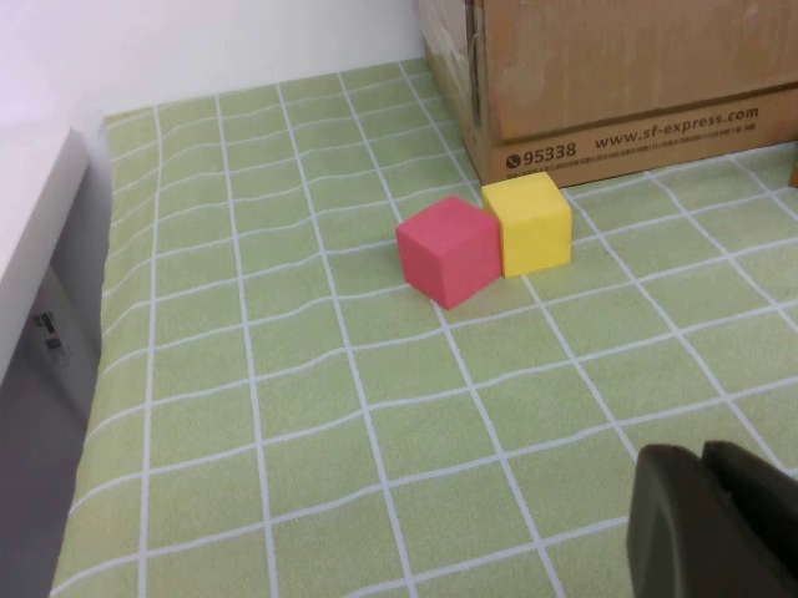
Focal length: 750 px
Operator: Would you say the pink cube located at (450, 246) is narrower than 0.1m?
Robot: yes
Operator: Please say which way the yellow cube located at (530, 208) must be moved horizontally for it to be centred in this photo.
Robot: left
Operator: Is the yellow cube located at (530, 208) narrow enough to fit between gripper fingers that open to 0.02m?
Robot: no
